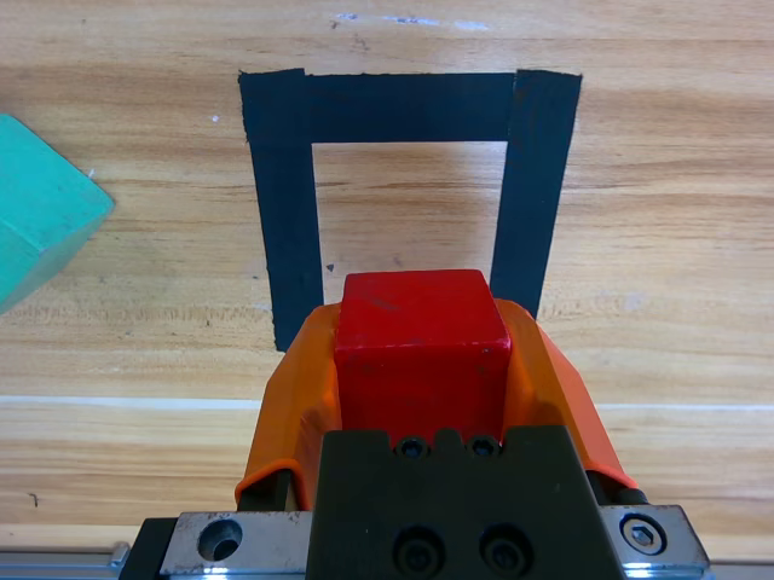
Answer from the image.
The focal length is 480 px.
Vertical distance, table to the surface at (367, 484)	4.2 inches.
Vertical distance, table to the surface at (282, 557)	4.5 inches.
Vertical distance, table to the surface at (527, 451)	4.0 inches.
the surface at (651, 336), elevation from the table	0.0 inches.
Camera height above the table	6.1 inches.
